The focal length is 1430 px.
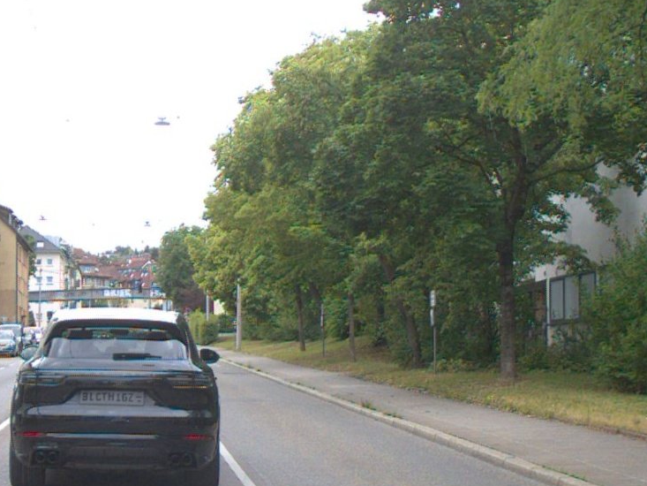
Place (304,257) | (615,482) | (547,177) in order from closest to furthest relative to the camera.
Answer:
(615,482) → (547,177) → (304,257)

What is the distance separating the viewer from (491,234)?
28709 millimetres

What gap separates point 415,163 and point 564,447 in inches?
611

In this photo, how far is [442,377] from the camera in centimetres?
3366

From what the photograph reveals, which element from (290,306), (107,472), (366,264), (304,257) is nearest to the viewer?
(107,472)

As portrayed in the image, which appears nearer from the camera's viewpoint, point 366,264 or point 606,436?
point 606,436

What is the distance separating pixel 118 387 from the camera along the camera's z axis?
39.8 ft

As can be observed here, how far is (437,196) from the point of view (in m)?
28.4

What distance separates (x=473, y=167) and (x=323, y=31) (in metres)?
25.8

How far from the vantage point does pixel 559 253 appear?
36572mm

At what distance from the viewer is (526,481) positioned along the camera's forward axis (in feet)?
48.8

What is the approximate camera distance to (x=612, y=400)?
23.0 meters

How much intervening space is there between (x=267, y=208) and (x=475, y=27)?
24336 millimetres

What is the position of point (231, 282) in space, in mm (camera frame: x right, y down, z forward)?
(-5058, 2031, 78380)

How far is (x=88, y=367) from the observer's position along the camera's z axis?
39.9ft

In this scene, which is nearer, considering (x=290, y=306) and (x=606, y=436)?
(x=606, y=436)

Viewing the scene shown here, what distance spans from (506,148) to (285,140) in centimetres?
860

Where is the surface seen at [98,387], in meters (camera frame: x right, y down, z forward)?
(-1.94, 1.19, 12.19)

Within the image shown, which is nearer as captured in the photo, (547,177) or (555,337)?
(547,177)

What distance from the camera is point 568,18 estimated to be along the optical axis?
55.2ft

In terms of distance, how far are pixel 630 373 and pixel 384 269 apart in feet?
52.9

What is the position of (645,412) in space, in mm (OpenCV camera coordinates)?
(4509, 2284, 20670)

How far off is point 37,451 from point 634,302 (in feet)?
53.3
